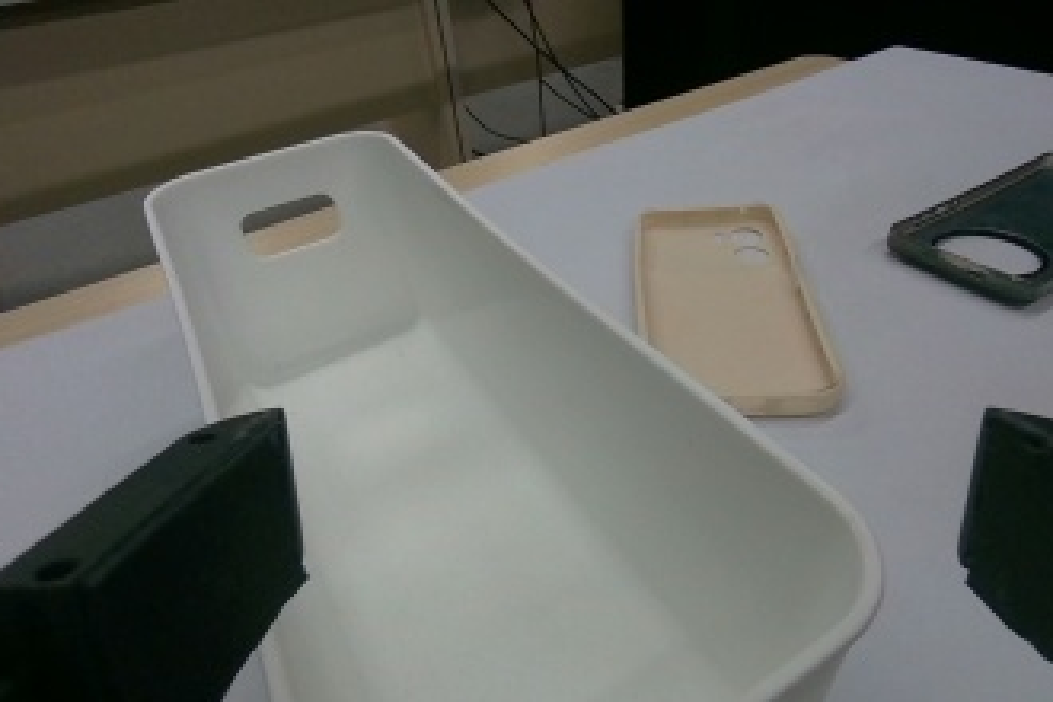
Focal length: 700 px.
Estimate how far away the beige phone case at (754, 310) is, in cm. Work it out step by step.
True span ≈ 8.4 cm
Opposite edges: (641, 318), (816, 307)
Apparent span = √((816 − 641)² + (318 − 307)²) = 175 px
Depth = focal length × true span / apparent span = 700 × 8.4 / 175 = 33.6 cm
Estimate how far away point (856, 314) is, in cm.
33.5
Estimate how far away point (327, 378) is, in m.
0.32
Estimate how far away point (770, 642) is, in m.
0.17
